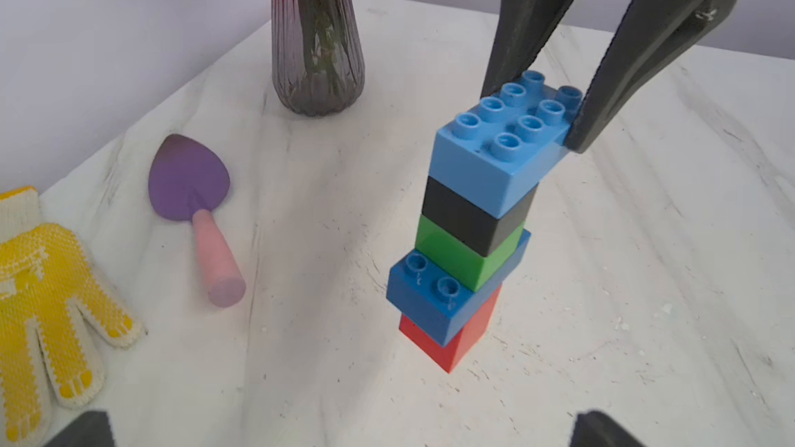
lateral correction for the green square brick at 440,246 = 1.4 inches right
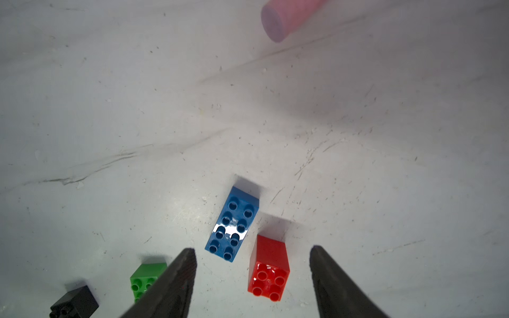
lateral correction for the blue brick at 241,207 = 0.4 inches left
